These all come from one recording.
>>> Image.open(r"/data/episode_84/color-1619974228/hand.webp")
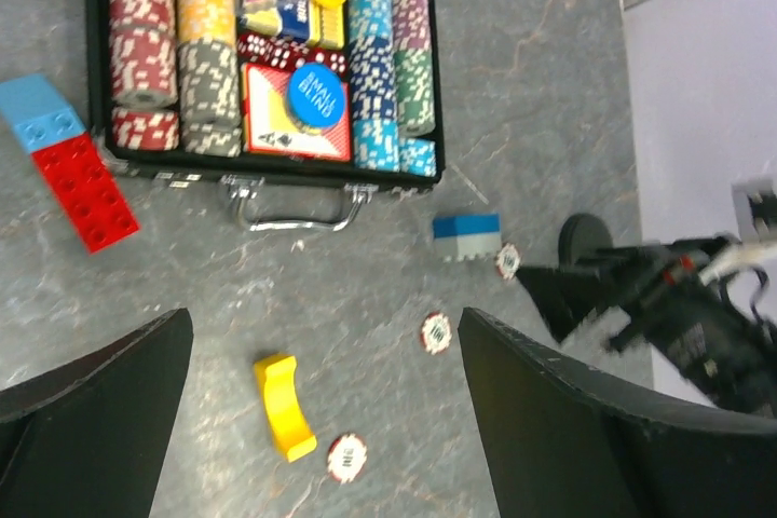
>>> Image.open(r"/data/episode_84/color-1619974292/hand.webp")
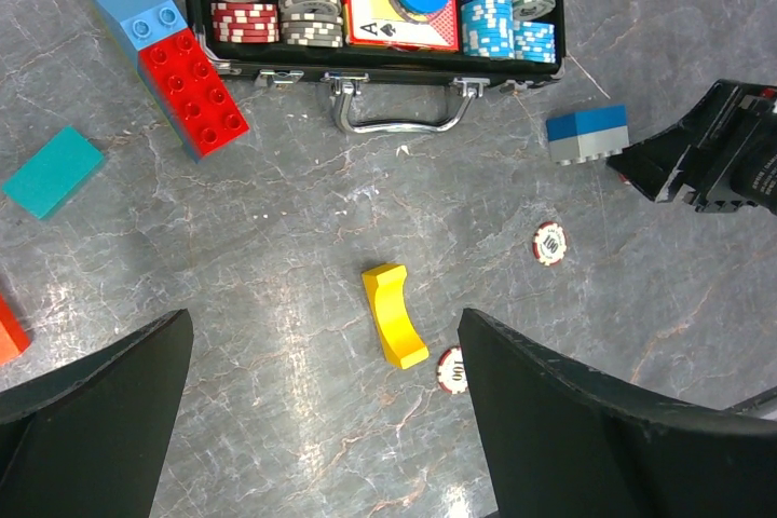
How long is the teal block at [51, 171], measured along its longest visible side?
5.0 centimeters, roughly.

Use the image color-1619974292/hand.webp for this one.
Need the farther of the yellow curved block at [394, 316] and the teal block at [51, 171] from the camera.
The yellow curved block lies farther out.

